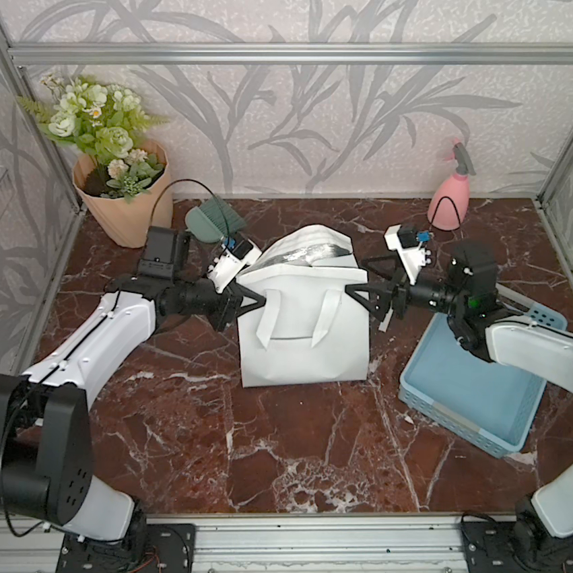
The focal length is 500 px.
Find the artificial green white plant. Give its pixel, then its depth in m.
(121, 167), 1.012 m
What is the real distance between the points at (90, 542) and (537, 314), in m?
0.83
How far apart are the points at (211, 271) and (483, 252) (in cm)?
40.7
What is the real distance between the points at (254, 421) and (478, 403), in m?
0.41
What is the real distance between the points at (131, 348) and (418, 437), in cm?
54.1
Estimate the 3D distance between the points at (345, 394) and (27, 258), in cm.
73.4
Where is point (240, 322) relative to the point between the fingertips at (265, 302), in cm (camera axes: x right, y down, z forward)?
-4.2, 3.3, -0.6
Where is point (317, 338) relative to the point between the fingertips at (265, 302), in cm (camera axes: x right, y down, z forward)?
8.7, 5.9, -0.8
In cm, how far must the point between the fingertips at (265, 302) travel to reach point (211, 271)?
12.3
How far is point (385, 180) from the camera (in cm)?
125.3
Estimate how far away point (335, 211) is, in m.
1.21
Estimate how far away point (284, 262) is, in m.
0.84
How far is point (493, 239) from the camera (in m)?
1.17
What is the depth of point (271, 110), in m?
1.09
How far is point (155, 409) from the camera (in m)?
0.89
